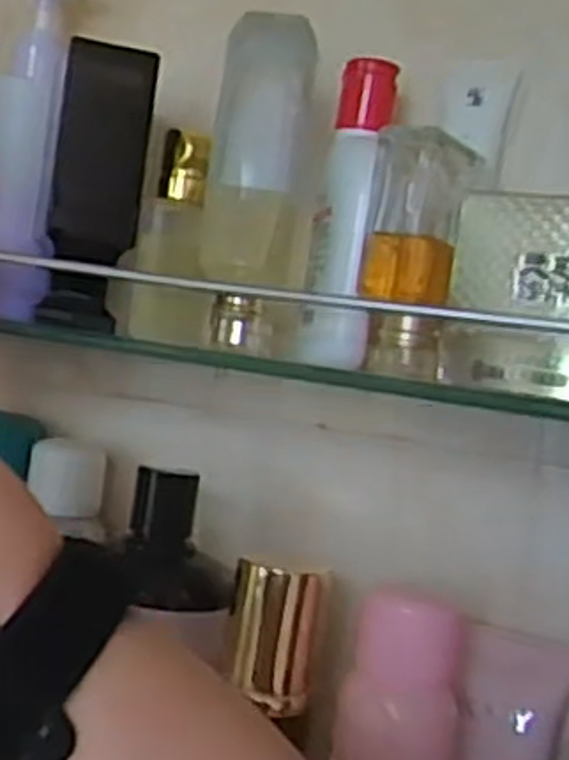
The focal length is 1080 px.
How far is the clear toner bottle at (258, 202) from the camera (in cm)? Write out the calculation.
Opposite edges: (279, 12), (229, 349)
Physical span ≈ 13.4 cm
Apparent span = √((279 − 229)² + (349 − 12)²) = 341 px
Distance = focal length × physical span ÷ apparent span = 1080 × 13.4 ÷ 341 = 42.4 cm
